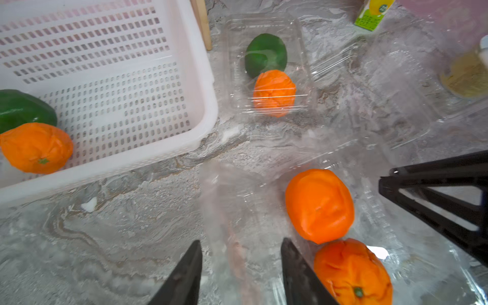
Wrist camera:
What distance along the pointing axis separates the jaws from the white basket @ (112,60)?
About 28.4 cm.
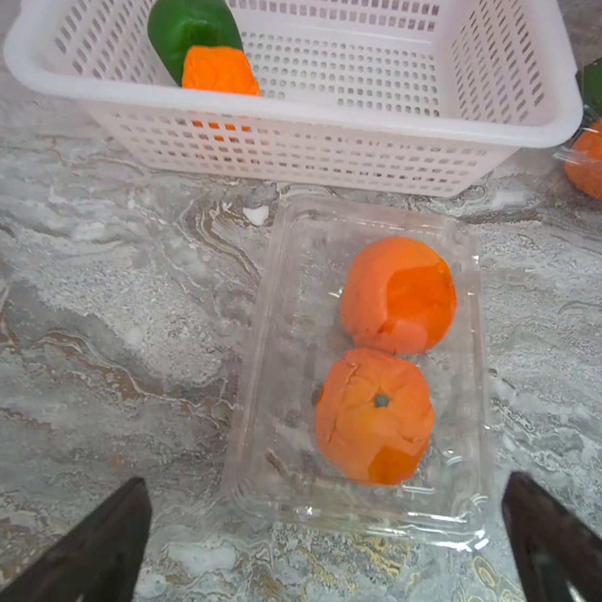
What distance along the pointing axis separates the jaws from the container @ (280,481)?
About 8.8 cm.
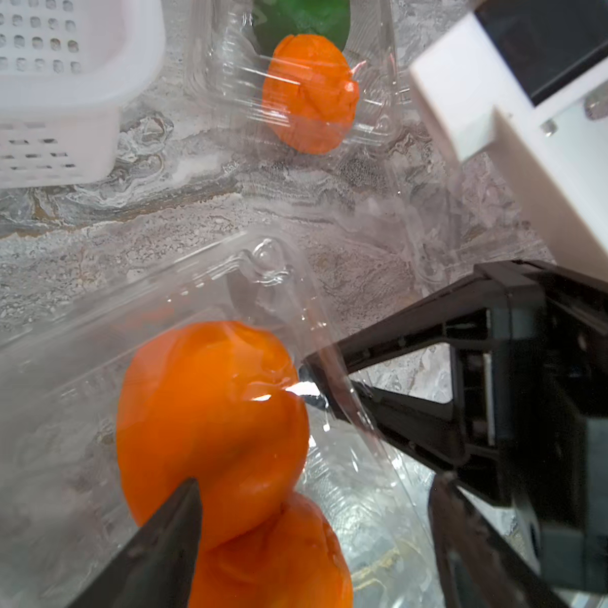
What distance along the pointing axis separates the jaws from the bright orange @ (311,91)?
About 18.0 cm.
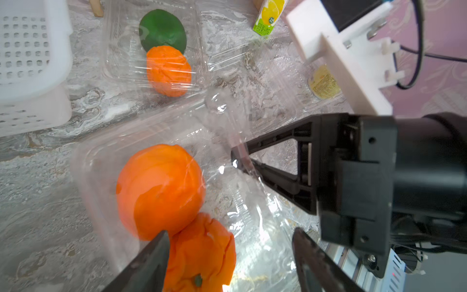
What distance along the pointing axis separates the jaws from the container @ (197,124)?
About 19.4 cm.
